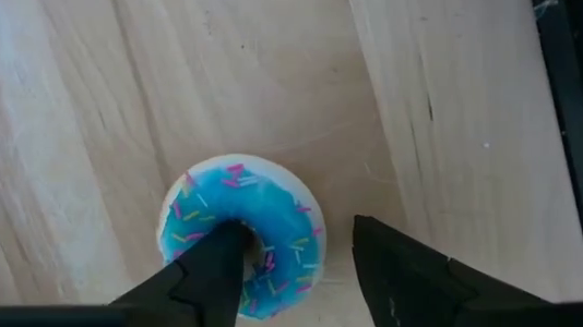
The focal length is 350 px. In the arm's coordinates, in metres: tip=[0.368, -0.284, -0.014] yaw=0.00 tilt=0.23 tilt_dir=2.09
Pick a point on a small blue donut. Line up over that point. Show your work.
Small blue donut: at (225, 193)
Going straight down, the gripper lands at: (296, 225)
Gap right in the image ~ -0.016 m
Gap up in the image ~ 0.016 m
Image right, in the arm's axes = (cos(yaw), sin(yaw)) = (cos(0.00), sin(0.00)) = (1.000, 0.000)
Image up, in the arm's axes = (-sin(yaw), cos(yaw)) = (0.000, 1.000)
Move = gap right * image right + gap up * image up = -0.016 * (1.000, 0.000) + 0.016 * (0.000, 1.000) = (-0.016, 0.016) m
Target = tip + move = (0.368, -0.284) + (-0.016, 0.016) = (0.352, -0.268) m
Length of the move = sqrt((-0.016)**2 + 0.016**2) = 0.023 m
Lined up to begin with (within 0.02 m)? 0.023 >= 0.02, so no
